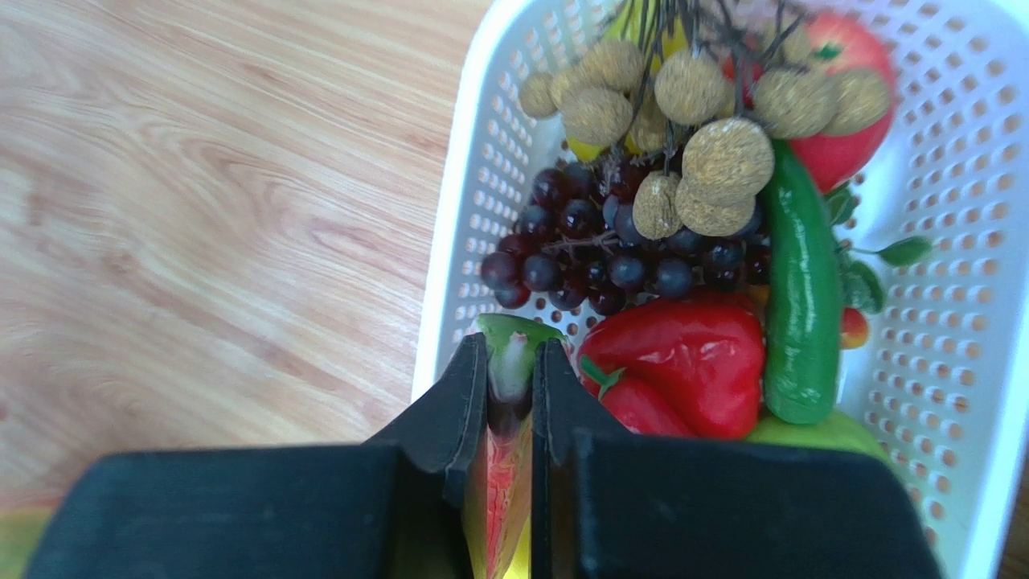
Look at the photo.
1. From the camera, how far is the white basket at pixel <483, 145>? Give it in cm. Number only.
24.4
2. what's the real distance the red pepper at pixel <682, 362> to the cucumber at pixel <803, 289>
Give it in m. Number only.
0.058
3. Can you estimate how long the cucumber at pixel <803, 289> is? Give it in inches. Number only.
4.3
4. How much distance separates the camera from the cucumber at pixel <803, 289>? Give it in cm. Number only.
21.0
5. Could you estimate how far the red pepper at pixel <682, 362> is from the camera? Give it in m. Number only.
0.236
